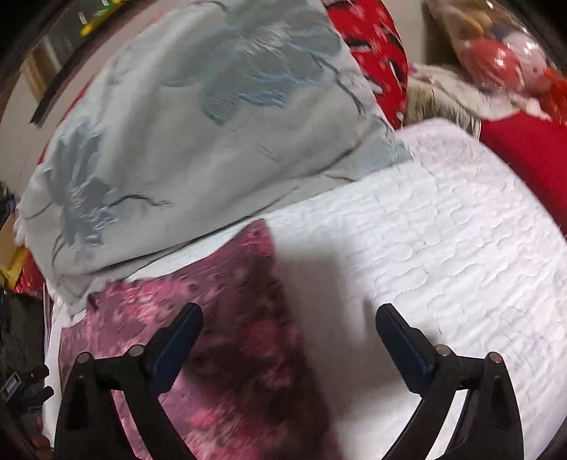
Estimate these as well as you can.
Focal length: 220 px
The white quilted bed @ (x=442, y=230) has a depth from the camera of 5.2in.
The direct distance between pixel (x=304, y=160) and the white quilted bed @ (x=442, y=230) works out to 5.2in.
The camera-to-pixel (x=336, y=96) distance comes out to 6.2in.
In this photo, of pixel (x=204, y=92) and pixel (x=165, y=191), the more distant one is pixel (x=165, y=191).
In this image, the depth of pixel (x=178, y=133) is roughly 6.1in.
